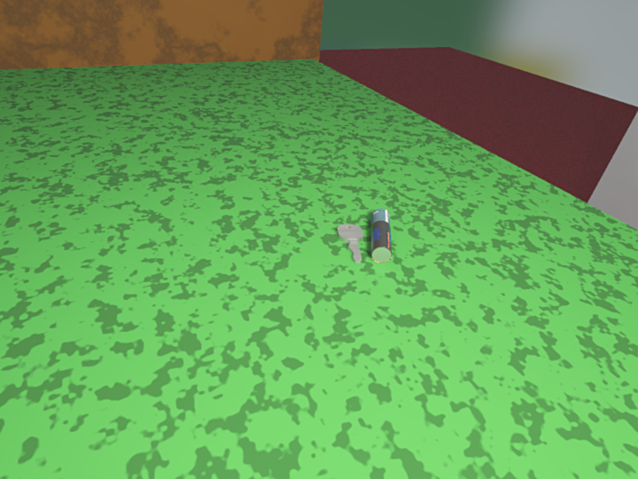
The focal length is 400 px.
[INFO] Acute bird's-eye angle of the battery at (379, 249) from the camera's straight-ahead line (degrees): 3 deg
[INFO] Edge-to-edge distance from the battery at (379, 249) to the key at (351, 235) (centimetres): 0.6 cm
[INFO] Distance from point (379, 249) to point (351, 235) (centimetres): 3.1 cm
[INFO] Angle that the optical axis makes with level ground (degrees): 36 deg
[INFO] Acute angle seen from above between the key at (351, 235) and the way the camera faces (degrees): 8 deg
